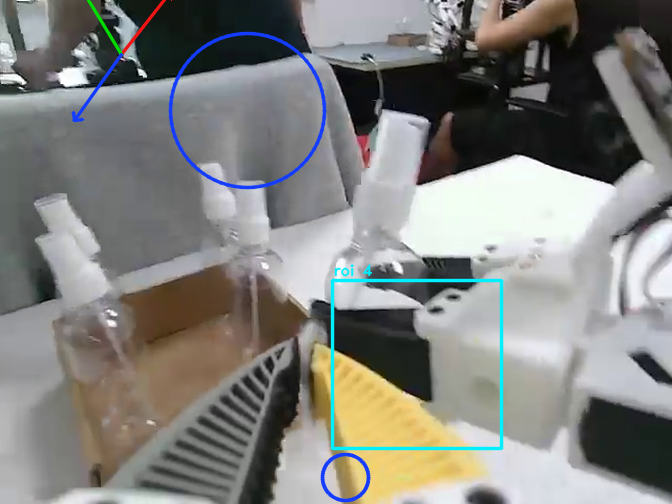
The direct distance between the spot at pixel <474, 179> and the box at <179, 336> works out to 45.5 cm.
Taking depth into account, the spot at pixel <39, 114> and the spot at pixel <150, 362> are 23.2 cm apart.
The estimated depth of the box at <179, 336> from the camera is 41.3 cm.
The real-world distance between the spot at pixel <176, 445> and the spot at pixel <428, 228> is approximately 49.4 cm.
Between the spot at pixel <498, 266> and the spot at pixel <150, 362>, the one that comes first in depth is the spot at pixel <498, 266>.
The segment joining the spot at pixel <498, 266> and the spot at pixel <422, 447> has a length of 11.2 cm.
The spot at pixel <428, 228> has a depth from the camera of 55.6 cm.
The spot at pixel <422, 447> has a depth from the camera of 8.7 cm.
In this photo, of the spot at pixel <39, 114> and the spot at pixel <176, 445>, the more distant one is the spot at pixel <39, 114>.
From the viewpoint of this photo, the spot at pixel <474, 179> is 67.0 cm away.
